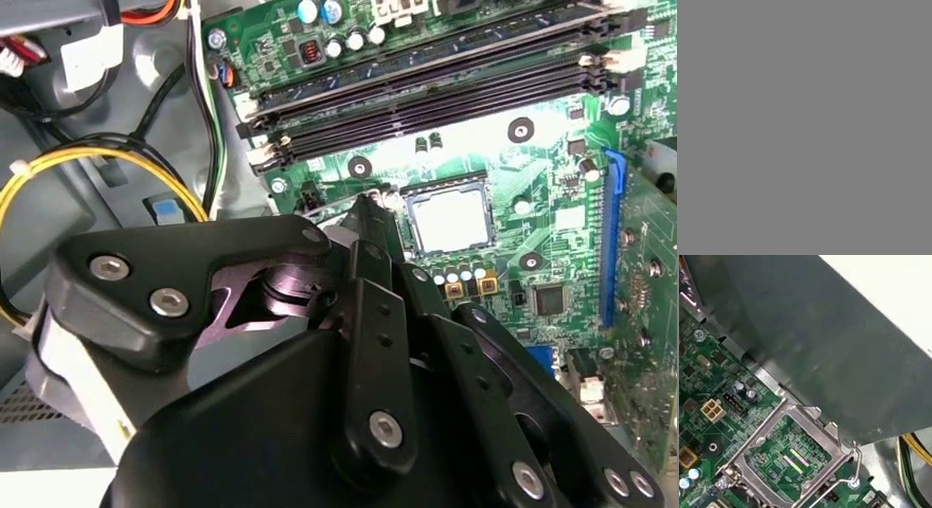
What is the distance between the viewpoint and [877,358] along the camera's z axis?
0.12 metres

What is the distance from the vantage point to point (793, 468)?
220 millimetres

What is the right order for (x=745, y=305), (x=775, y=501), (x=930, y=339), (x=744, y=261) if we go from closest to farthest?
(x=930, y=339)
(x=744, y=261)
(x=745, y=305)
(x=775, y=501)

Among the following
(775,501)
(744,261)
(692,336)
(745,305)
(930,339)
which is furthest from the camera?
(692,336)

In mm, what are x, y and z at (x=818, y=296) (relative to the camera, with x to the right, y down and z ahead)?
(4, -25, 114)

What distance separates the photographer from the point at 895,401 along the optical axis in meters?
0.13

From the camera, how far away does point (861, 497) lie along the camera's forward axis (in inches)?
8.68

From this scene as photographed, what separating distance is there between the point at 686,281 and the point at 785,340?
8.4cm

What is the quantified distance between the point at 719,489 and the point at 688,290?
0.12m

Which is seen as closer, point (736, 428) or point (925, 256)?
point (925, 256)

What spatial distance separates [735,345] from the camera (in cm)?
24.5

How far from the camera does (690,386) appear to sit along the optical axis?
0.741 feet

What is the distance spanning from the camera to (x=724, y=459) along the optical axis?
0.22 meters

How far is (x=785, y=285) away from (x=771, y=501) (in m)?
0.13

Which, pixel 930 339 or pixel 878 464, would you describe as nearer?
pixel 930 339

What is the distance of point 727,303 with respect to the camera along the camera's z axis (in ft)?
0.63

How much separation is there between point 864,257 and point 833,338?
35 millimetres

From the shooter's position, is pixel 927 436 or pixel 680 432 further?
pixel 927 436

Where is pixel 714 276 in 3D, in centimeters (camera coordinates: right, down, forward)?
(-4.2, -4.8, 17.4)

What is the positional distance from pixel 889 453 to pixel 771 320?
0.13 metres

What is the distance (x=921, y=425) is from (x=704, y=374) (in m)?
0.15

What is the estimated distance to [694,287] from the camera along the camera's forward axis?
21.2cm

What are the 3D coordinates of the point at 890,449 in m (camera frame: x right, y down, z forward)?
(0.055, 0.045, 0.238)
